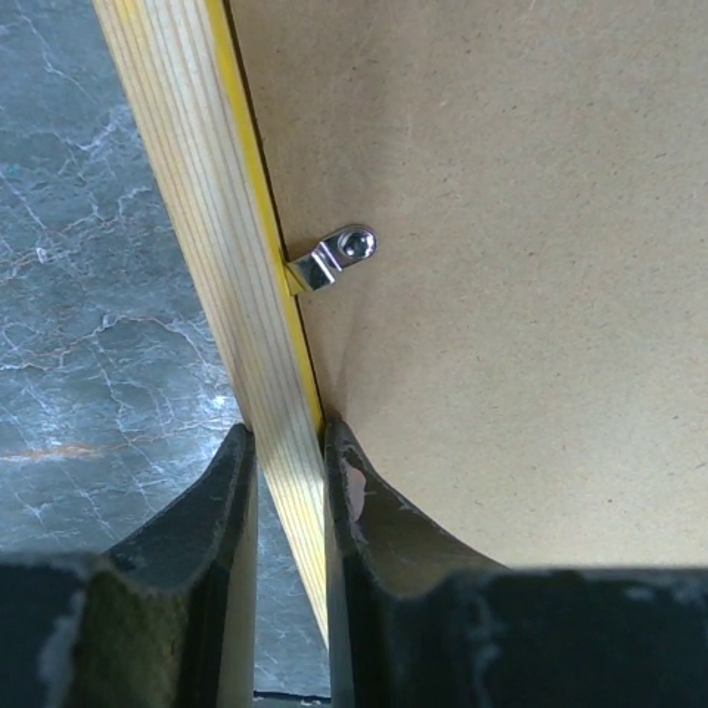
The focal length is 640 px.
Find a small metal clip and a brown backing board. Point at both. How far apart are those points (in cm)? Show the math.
Small metal clip: at (348, 244), depth ≈ 12.4 cm
Brown backing board: at (614, 342), depth ≈ 13.6 cm
Offset in the image plane ≈ 6.1 cm
Depth offset = 13.6 − 12.4 = 1.2 cm
Total distance = √(offset in the image plane² + depth offset²) = √(6.1² + 1.2²) = 6.2 cm
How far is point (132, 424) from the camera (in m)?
0.17
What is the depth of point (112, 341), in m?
0.15
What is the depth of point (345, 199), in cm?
11.9
